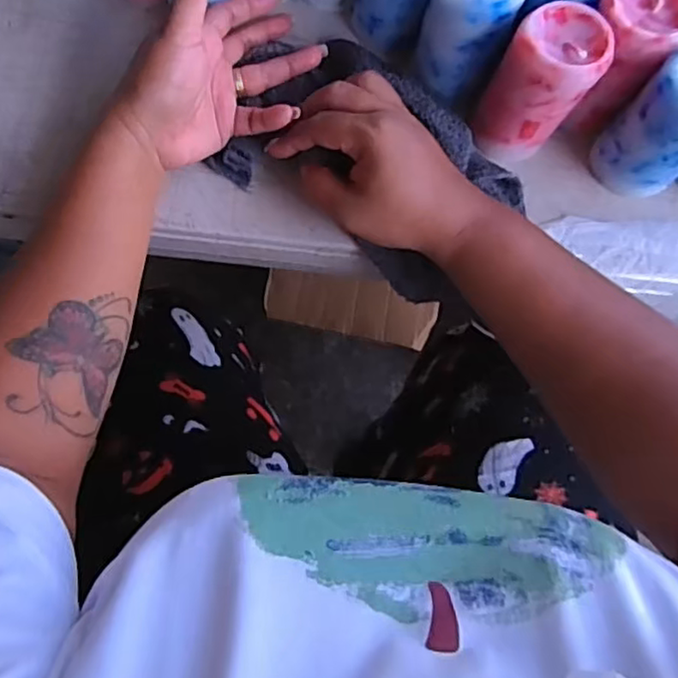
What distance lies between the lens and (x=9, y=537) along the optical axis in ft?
0.855

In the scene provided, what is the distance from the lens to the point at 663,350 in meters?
0.346

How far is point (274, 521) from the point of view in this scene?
0.908ft

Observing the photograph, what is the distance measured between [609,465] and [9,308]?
320mm

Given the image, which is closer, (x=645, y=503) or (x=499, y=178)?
(x=645, y=503)

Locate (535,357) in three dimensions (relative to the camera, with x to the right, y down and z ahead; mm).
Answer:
(101, 6, 366)

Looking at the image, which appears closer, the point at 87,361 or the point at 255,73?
the point at 87,361

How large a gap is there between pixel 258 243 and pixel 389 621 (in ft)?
0.764

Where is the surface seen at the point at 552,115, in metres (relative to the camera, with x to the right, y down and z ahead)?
(0.122, -0.132, 0.376)

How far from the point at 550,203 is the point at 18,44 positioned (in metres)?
0.385

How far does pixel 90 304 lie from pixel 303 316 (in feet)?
2.004

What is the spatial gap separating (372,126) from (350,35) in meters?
0.137

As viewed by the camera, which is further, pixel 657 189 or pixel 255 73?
pixel 657 189

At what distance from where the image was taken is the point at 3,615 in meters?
0.230

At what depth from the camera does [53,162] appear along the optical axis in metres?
0.392

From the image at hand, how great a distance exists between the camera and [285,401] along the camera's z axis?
1.149 meters

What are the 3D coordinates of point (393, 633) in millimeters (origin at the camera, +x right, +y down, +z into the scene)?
(16, 100, 249)

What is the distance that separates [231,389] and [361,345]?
603 mm

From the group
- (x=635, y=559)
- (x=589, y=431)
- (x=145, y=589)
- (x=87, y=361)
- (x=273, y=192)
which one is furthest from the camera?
(x=273, y=192)

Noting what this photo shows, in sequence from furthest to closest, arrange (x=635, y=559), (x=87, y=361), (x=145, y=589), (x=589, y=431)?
(x=589, y=431) → (x=87, y=361) → (x=635, y=559) → (x=145, y=589)

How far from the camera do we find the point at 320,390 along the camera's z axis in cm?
115.8

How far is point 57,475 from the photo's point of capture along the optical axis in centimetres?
32.8

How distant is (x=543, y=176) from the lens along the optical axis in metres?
0.427
